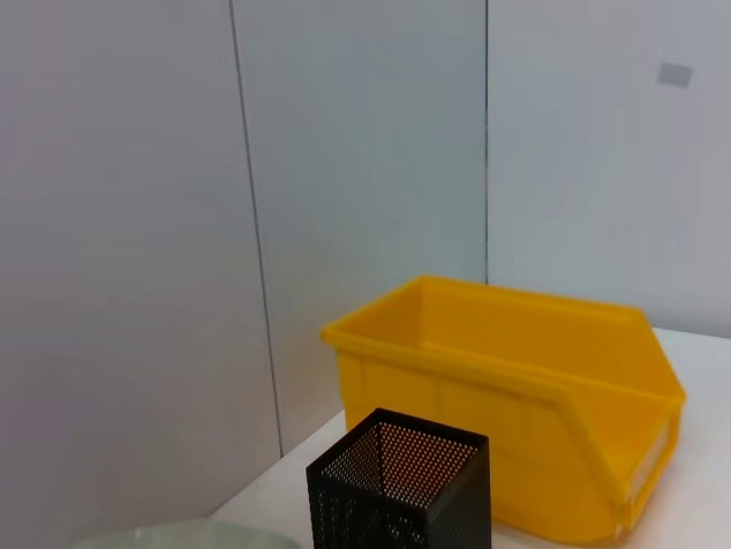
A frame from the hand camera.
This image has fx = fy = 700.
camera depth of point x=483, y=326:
57.2 cm.
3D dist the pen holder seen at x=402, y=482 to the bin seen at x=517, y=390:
8.7 cm.
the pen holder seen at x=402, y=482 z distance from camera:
41.4 cm.
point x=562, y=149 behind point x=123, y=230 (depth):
36.5 cm.
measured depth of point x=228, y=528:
39.8 cm.
